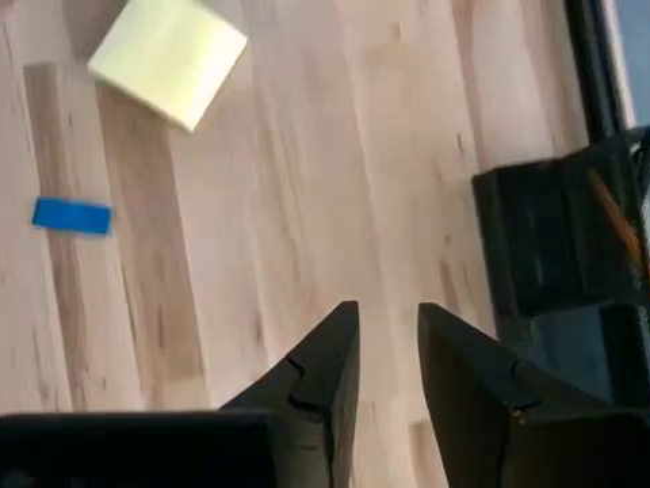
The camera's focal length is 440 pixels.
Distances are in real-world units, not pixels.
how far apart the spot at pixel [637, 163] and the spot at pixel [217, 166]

Between the spot at pixel [637, 163] and the spot at pixel [217, 166], the distance is 10.3 inches.

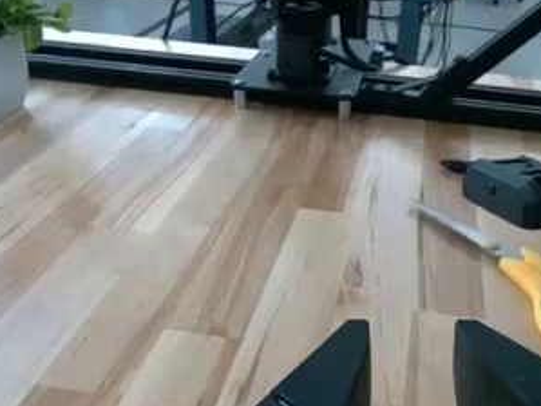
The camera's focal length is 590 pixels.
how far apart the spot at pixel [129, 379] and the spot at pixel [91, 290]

Between the spot at pixel [129, 379] and the spot at pixel [91, 290], the distance is 3.2 inches.

